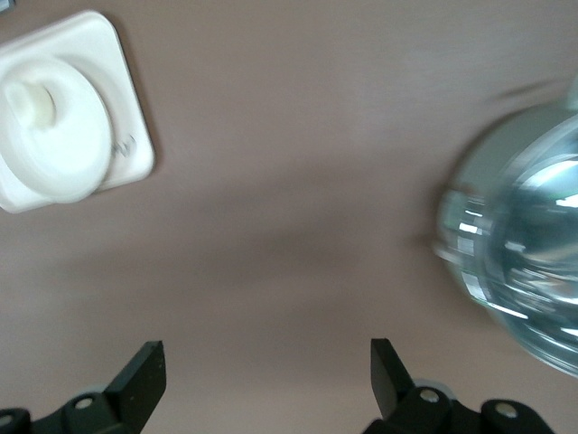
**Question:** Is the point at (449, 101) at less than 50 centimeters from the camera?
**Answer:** Yes.

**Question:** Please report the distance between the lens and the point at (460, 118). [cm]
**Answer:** Estimated at 39.1 centimeters.

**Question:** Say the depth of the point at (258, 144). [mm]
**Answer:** Close to 452 millimeters.

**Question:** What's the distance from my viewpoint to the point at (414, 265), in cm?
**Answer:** I'd say 44.4 centimeters.

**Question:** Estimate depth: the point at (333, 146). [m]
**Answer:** Somewhere near 0.431 meters.

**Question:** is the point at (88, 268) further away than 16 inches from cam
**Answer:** Yes.

